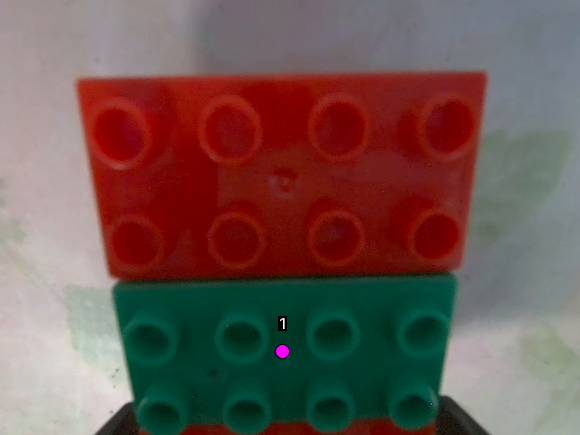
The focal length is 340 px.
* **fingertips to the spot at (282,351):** 4.0 cm
